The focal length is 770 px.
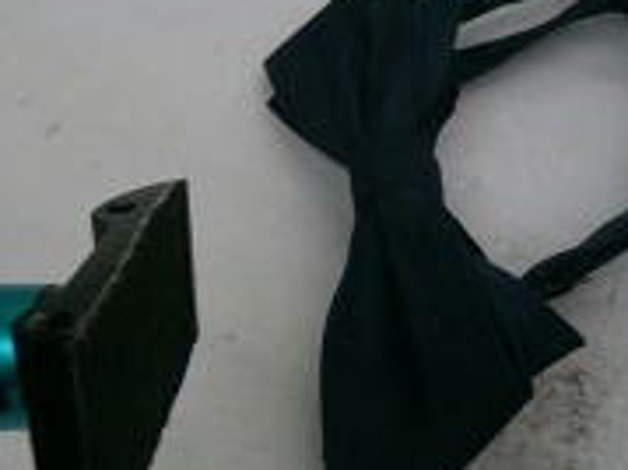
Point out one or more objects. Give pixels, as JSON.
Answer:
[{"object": "bow tie", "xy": [422, 310]}]

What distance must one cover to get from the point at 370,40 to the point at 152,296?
0.356 feet

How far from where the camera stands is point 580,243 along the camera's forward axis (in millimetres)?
158

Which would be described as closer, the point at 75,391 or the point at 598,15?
the point at 75,391

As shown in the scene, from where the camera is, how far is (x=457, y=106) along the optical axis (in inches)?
7.19

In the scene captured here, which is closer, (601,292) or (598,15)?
(601,292)

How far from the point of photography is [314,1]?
209mm

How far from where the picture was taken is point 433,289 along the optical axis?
0.129 m

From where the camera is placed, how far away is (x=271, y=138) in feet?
0.617

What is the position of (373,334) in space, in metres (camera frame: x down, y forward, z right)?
(0.017, 0.134, 0.011)

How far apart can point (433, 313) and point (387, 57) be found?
0.072 meters

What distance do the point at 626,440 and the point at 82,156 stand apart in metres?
0.142

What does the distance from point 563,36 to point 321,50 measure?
61mm

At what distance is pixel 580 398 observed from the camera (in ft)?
0.476

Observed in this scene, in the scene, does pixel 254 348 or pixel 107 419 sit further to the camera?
pixel 254 348

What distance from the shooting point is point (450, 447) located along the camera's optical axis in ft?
0.422

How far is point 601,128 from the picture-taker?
0.173 m

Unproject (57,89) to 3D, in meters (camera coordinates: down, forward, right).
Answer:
(-0.040, 0.210, -0.070)
